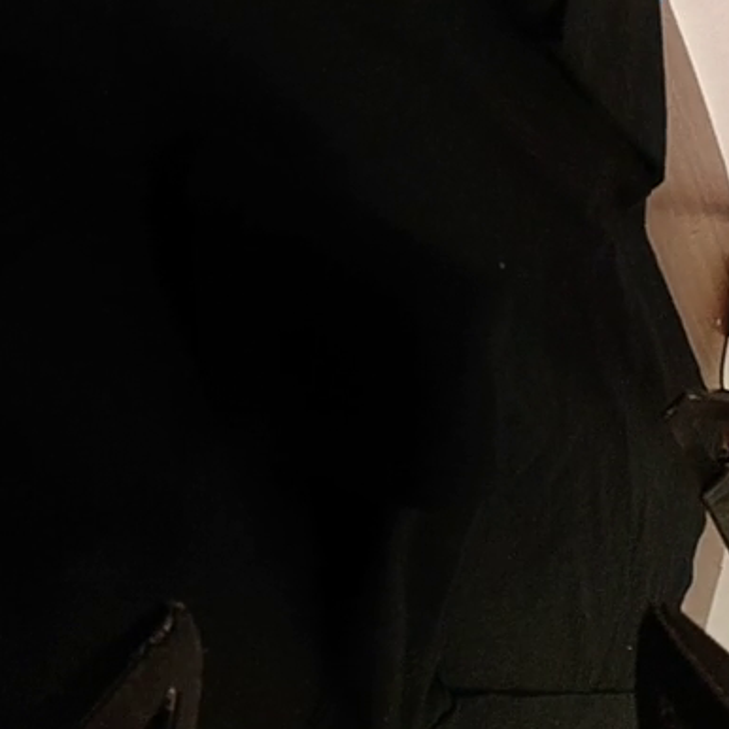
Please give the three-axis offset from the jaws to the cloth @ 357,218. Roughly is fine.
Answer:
left: 2cm / up: 4cm / forward: 10cm
